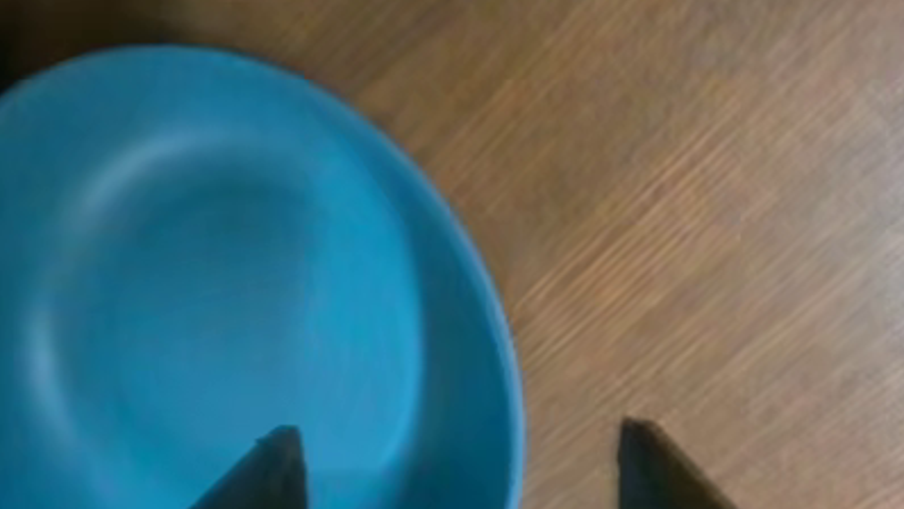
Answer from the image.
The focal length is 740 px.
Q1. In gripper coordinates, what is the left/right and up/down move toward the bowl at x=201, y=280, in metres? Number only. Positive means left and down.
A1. [0.08, 0.06]

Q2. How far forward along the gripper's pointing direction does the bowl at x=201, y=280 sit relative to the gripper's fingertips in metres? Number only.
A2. 0.15

